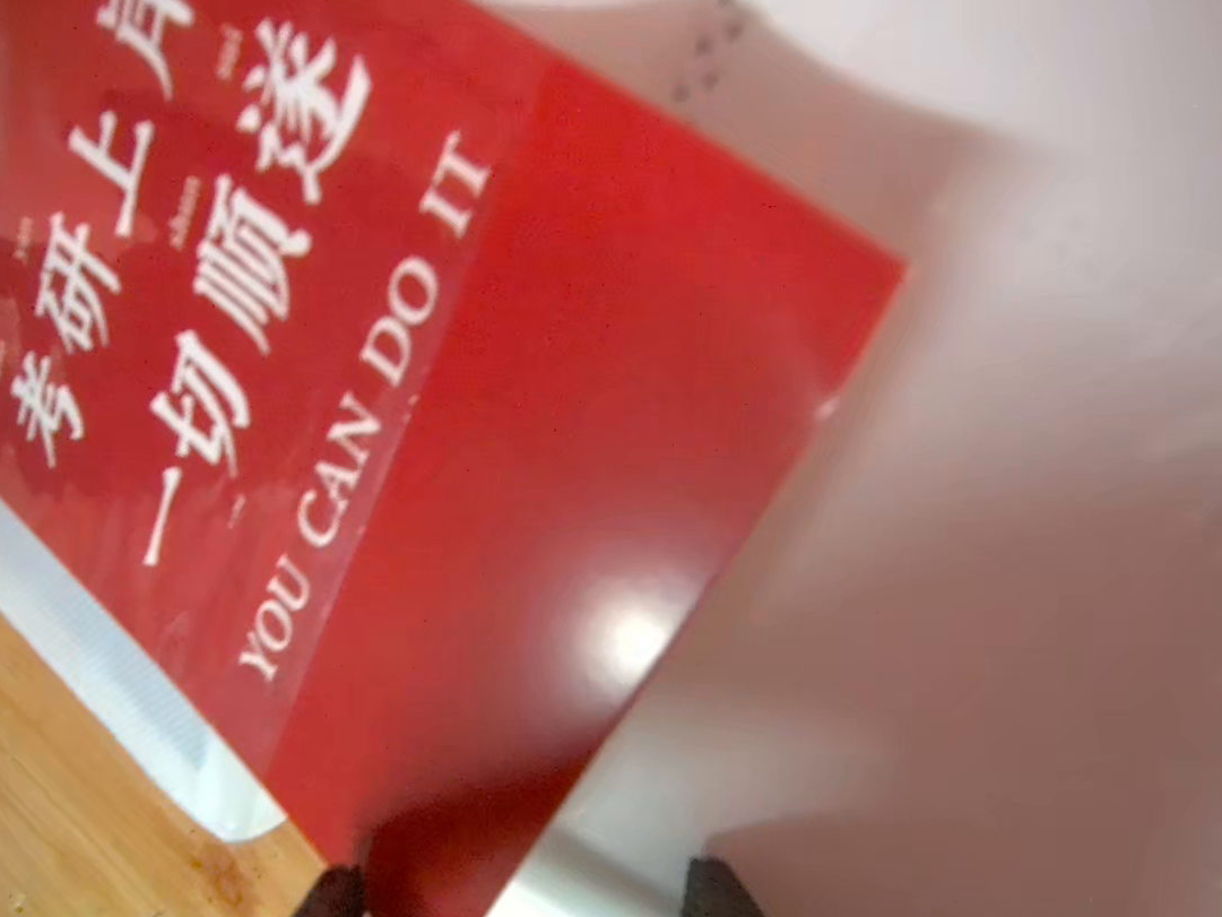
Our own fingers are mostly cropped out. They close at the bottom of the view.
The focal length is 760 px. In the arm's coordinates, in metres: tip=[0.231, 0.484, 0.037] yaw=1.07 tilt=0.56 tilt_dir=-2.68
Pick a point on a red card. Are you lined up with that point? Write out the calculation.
Red card: at (381, 347)
Spot straight below the gripper: (577, 847)
Error right in the picture ≈ -0.019 m
Error up in the picture ≈ 0.065 m
Picture right, in the arm's axes = (cos(yaw), sin(yaw)) = (cos(1.07), sin(1.07)) = (0.480, 0.877)
Picture up, in the arm's axes = (-sin(yaw), cos(yaw)) = (-0.877, 0.480)
Move = error right · picture right + error up · picture up = -0.019 · (0.480, 0.877) + 0.065 · (-0.877, 0.480) = (-0.066, 0.015) m
Goal = tip + move = (0.231, 0.484) + (-0.066, 0.015) = (0.165, 0.499) m
Distance to move = √((-0.066)² + 0.015²) = 0.068 m
Lined up (within 0.02 m)? 0.068 ≥ 0.02, so no
